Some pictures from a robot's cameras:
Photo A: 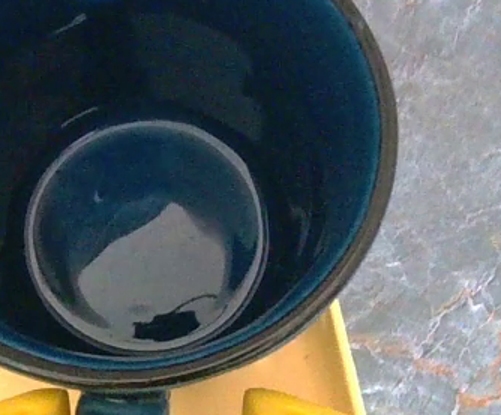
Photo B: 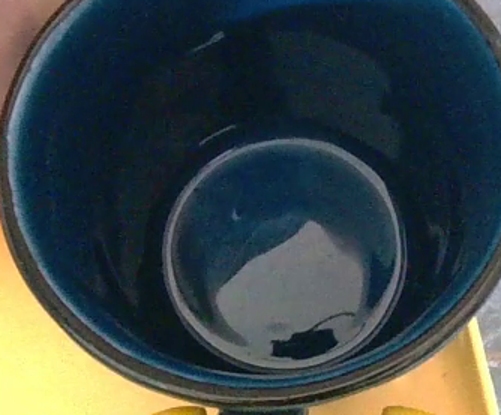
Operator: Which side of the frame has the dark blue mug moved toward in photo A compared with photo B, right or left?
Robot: left
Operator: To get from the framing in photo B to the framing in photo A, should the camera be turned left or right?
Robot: right
